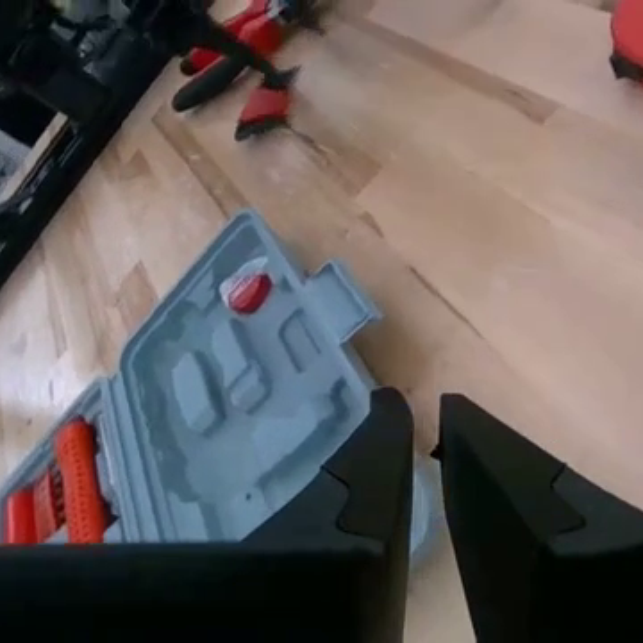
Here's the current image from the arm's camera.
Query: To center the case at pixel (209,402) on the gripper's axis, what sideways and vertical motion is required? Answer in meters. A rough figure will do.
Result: 0.09 m to the left, then 0.08 m down
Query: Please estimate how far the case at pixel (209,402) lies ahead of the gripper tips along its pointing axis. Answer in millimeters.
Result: 156 mm
